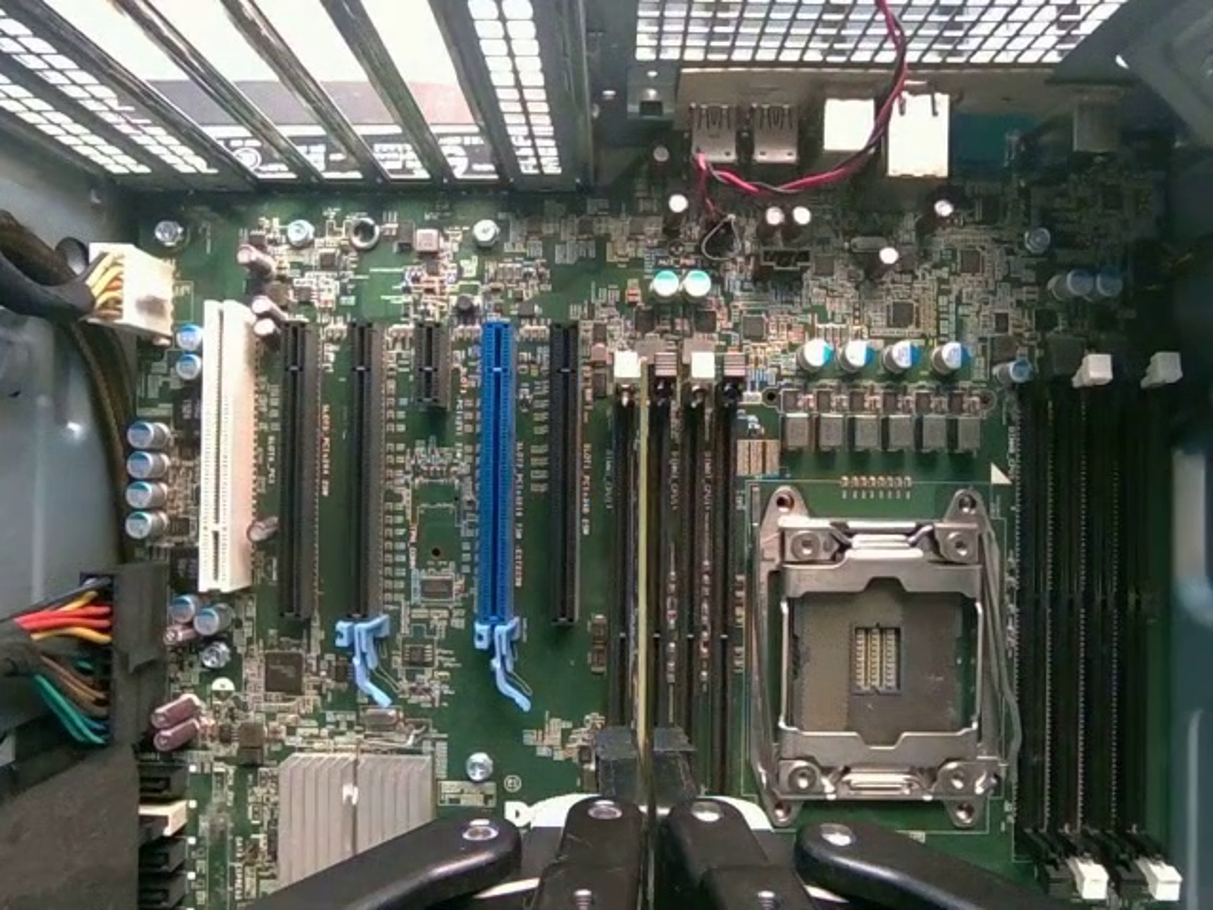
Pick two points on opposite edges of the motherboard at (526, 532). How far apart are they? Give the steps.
Real size ≈ 31.9 cm
Endpoints: (139, 542), (1166, 518)
Size in pixels = √((1166 - 139)² + (542 - 518)²) = 1027 px
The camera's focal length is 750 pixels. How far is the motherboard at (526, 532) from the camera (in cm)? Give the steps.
Distance = focal length · real size / size in pixels = 750 · 31.9 / 1027 = 23.3 cm
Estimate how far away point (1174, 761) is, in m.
0.225
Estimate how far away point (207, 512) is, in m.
0.218
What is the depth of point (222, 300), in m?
0.233
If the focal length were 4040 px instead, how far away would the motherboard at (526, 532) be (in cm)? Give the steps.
Distance = focal length · real size / size in pixels = 4040 · 31.9 / 1027 = 125.5 cm
